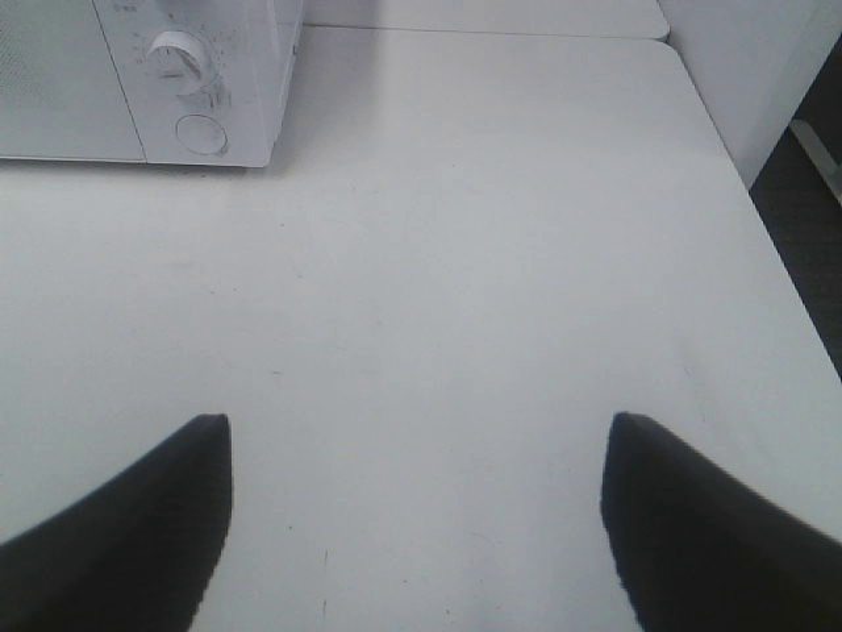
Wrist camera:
the round button located at (200, 134) left or right of hand ... left
gripper approach offset of the round button located at (200, 134) ... 16 inches
tip-to-microwave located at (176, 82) offset ... 6 inches to the left, 2 inches up, 14 inches forward
